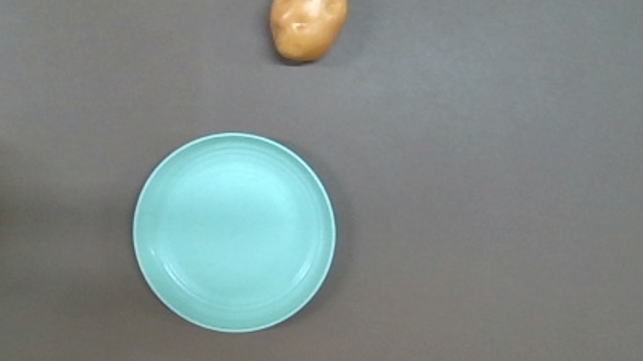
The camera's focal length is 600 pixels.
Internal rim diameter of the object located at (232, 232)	7.3 inches
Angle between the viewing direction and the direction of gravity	5°
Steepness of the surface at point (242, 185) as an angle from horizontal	2°
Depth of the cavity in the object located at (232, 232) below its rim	0.6 inches
